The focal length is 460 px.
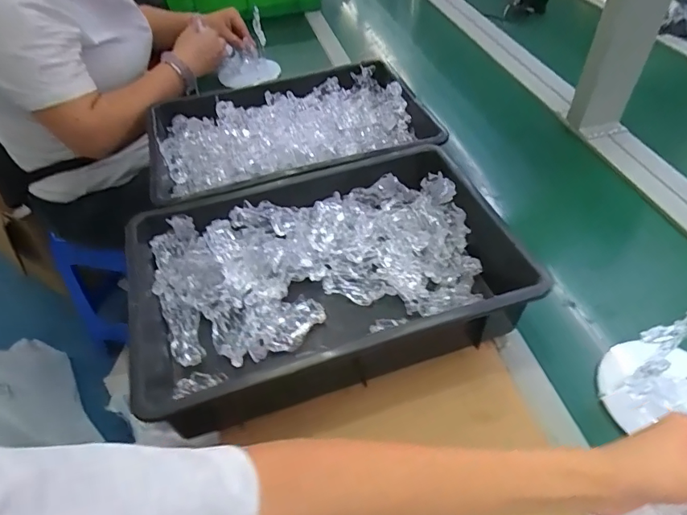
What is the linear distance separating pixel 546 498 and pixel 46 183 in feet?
3.276

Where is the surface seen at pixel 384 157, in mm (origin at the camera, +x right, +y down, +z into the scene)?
(53, -130, 604)

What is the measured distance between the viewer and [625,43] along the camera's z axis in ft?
2.364

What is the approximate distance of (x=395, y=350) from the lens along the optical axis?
45.0cm

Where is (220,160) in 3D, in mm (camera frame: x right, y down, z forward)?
(-177, -140, 669)

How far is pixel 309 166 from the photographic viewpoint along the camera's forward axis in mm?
601

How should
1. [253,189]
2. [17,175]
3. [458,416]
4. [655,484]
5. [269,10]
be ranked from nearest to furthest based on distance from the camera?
[655,484]
[458,416]
[253,189]
[17,175]
[269,10]

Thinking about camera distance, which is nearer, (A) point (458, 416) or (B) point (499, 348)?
(A) point (458, 416)

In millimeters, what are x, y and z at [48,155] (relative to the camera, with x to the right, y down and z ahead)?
(-558, -193, 880)

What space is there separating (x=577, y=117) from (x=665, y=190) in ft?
0.617

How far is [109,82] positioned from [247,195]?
516 mm

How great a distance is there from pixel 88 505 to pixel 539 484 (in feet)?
0.881

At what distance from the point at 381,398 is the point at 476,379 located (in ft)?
0.340

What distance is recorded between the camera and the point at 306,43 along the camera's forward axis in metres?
1.107

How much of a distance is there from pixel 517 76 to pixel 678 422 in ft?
4.584

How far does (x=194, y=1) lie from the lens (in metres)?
1.078

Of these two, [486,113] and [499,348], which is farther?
[486,113]

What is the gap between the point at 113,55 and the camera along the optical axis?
0.818 m

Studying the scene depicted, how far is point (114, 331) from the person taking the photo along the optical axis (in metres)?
1.344

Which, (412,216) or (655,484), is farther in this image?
(412,216)

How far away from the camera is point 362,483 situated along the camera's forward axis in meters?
0.310

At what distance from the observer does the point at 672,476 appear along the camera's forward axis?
0.296 meters

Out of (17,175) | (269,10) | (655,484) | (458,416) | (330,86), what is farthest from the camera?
(269,10)
